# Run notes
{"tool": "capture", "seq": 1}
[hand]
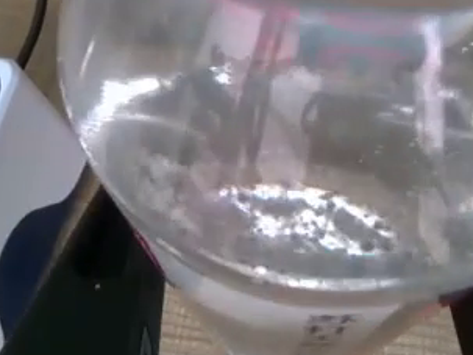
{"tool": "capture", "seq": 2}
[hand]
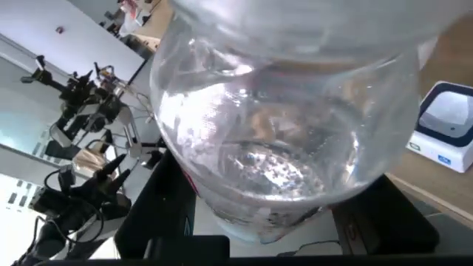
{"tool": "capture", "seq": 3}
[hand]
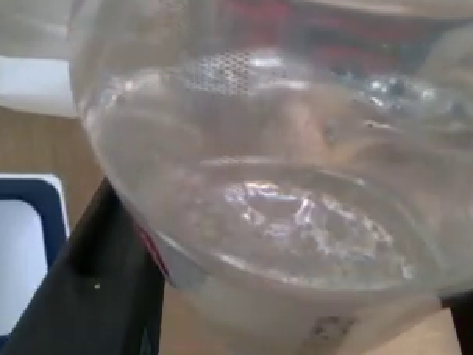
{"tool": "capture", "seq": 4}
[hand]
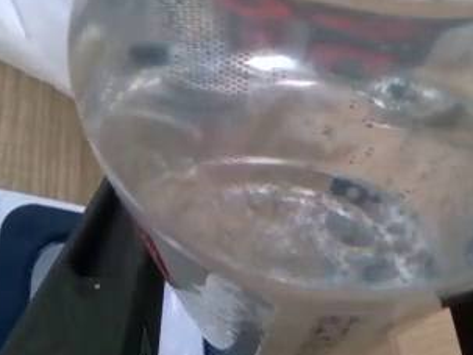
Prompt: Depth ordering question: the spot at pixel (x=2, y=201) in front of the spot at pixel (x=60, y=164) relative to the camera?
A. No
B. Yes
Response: B.

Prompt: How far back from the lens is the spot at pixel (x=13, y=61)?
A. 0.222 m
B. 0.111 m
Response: A.

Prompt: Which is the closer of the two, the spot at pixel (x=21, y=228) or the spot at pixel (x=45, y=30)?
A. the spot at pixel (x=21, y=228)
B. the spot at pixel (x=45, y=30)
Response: A.

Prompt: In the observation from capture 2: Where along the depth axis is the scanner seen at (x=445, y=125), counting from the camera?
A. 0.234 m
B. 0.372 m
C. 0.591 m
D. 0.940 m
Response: B.

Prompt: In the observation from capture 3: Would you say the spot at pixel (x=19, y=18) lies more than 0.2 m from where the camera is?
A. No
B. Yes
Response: B.

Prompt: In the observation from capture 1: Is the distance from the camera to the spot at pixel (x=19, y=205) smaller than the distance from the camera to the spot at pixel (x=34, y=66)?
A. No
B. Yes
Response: B.

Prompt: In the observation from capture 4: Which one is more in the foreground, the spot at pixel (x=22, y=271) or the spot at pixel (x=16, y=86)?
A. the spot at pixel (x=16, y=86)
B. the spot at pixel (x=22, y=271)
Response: B.

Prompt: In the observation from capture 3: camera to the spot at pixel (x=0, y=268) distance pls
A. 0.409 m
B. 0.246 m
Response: B.

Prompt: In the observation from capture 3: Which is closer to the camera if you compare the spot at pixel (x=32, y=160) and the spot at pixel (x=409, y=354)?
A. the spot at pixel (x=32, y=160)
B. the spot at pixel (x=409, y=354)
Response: A.

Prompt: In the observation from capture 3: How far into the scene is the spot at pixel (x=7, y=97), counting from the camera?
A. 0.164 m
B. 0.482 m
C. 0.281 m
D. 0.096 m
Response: C.

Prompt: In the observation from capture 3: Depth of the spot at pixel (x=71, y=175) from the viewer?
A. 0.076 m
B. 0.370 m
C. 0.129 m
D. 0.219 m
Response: B.

